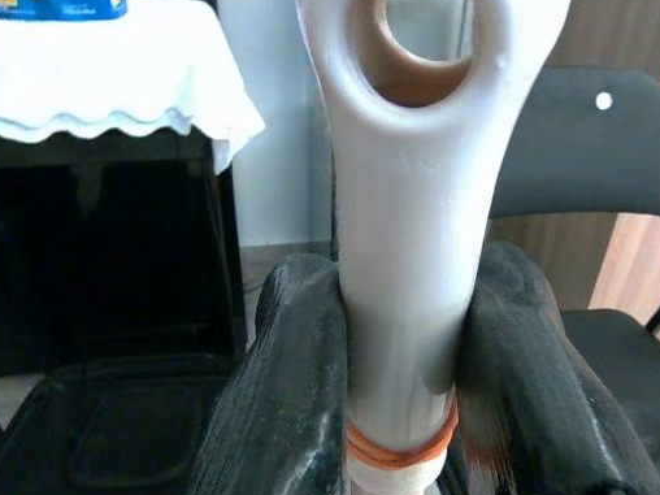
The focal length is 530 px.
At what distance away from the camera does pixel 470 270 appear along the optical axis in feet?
0.246

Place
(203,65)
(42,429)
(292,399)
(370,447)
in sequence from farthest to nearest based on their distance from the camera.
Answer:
(42,429), (203,65), (370,447), (292,399)

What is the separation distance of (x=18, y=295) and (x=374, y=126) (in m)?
0.944

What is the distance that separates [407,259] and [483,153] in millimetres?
17

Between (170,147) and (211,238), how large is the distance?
228 mm

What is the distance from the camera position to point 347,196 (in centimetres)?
7.1

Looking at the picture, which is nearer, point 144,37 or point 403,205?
point 403,205

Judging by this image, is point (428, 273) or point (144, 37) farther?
point (144, 37)

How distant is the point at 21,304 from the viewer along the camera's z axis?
0.872 metres

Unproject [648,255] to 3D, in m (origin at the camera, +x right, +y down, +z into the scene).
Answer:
(0.624, 0.015, 0.999)

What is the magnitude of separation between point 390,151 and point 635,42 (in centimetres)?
101.4

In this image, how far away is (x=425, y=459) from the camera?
0.328 ft

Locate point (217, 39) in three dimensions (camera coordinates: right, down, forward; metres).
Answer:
(-0.150, -0.278, 0.720)

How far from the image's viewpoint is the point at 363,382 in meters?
0.089

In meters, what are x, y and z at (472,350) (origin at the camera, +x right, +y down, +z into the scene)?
(0.021, 0.015, 0.077)

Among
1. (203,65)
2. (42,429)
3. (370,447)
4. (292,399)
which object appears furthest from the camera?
(42,429)

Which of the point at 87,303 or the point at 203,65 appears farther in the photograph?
the point at 87,303

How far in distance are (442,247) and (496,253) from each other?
24 millimetres

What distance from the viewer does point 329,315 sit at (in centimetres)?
7.7

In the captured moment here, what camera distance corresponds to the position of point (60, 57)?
578mm

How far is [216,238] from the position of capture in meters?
0.856

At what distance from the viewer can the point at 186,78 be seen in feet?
1.973
